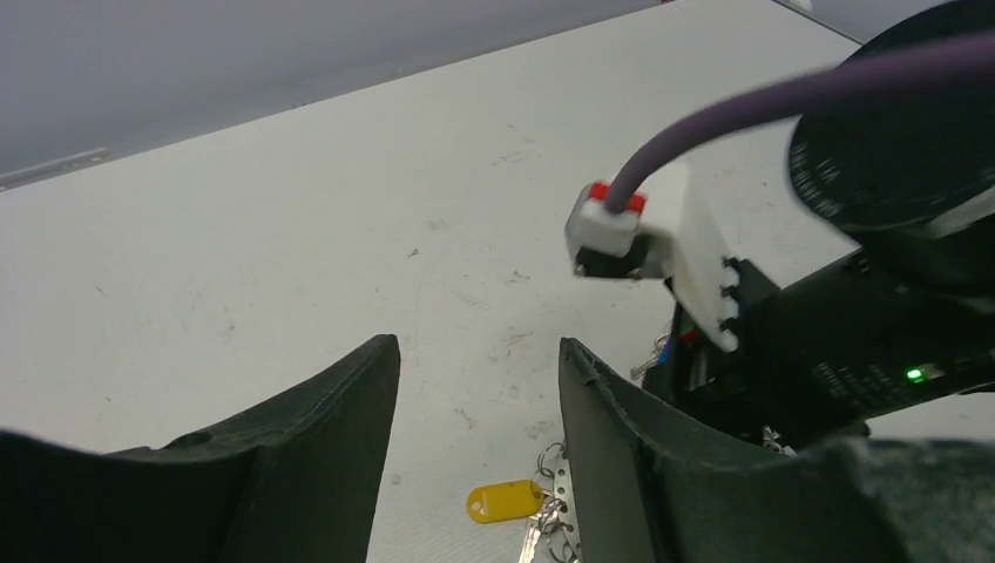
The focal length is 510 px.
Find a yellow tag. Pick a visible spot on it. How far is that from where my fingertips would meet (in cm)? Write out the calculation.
Where the fingertips would meet: at (476, 345), depth ≈ 14.9 cm
Yellow tag: at (506, 501), depth ≈ 32.0 cm
Forward = object depth - fingertip depth = 32.0 - 14.9 = 17.1 cm
Right of the fingertips ≈ 1.3 cm
Down from the fingertips ≈ 11.8 cm
Straight-line distance = √(forward² + right² + down²) = √(17.1² + 1.3² + 11.8²) = 20.8 cm
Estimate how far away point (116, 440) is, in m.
0.352
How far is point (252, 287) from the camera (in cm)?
43.4
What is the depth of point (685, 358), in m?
0.209
